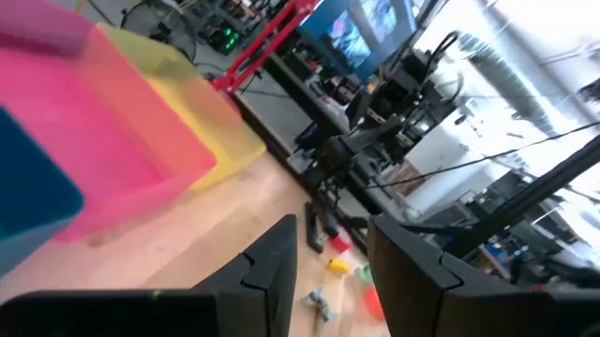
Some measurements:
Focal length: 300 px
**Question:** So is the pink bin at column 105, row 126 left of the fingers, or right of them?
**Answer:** Going by the photo, left.

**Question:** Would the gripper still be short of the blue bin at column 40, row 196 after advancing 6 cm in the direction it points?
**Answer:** yes

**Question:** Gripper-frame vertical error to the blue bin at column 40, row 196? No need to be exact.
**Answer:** Move the gripper 3 cm down.

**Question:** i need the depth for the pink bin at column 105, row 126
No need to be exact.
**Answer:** I'd say 37 cm.

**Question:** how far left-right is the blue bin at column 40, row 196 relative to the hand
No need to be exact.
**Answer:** About 19 cm to the left, I think.

